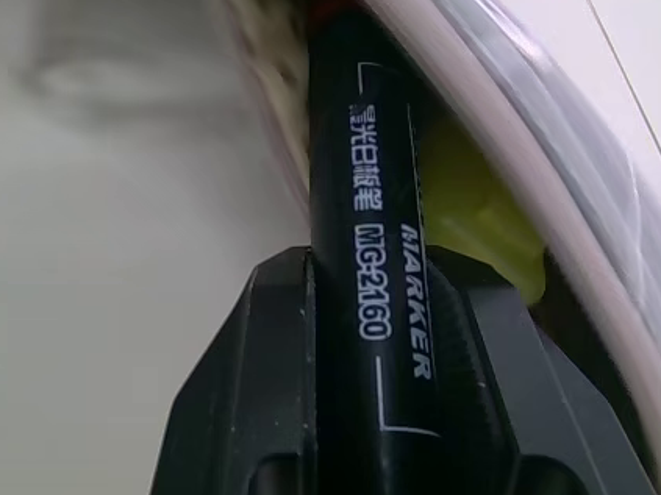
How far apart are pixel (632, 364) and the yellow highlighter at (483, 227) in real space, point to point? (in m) Just about 0.03m.
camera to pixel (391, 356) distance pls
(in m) 0.08m.
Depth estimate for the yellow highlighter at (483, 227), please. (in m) About 0.10m from the camera.
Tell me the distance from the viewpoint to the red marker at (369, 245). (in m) Looks like 0.08m.
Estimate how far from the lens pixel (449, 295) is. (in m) Roughly 0.08m.
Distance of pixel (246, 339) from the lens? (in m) It's 0.07m away.
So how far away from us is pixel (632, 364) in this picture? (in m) Somewhere near 0.08m.
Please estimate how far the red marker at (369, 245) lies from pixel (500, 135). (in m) I get 0.02m.
